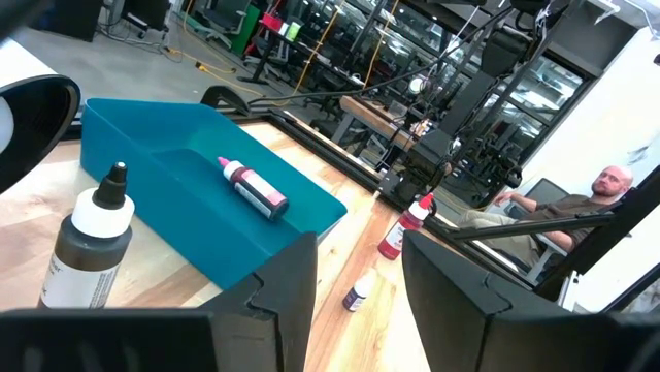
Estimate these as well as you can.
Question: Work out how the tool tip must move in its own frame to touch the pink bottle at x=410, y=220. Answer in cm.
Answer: right by 11.1 centimetres, down by 16.8 centimetres and forward by 38.0 centimetres

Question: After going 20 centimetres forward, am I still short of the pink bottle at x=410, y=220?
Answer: yes

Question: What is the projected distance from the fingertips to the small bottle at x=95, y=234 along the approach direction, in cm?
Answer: approximately 5.9 centimetres

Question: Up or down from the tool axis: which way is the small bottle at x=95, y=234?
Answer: down

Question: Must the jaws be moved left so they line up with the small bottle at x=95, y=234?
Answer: yes

